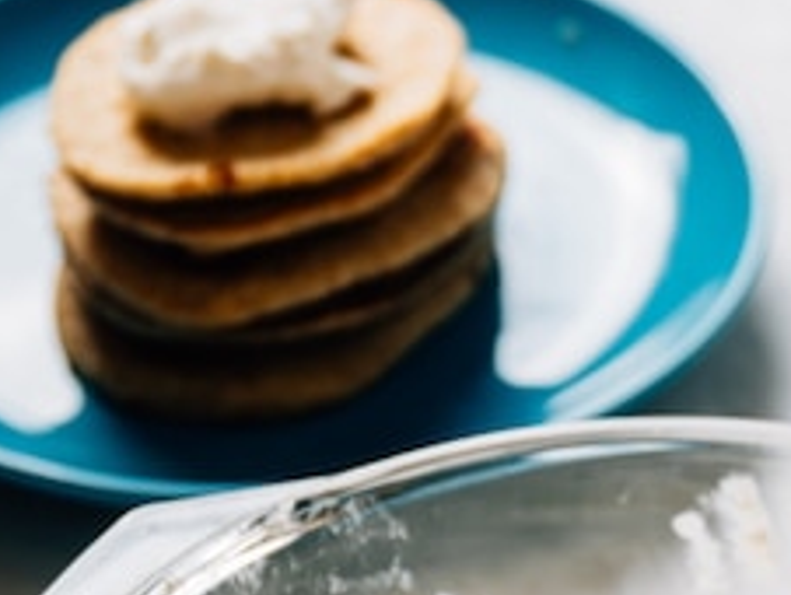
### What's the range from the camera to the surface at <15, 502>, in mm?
863

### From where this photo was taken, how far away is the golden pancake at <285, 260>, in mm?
871

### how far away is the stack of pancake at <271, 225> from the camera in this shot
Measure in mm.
861

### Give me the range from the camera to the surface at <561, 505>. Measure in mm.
768

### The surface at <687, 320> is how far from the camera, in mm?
897

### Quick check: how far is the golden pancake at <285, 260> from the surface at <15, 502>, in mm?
73

